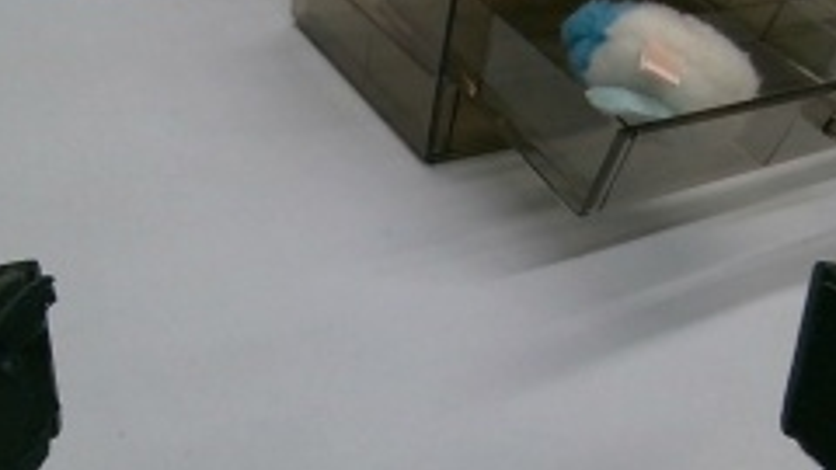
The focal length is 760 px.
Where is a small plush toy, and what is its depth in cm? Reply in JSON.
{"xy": [663, 67], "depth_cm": 19.9}
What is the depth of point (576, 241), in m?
0.257
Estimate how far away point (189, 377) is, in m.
0.198
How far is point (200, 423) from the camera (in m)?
0.187
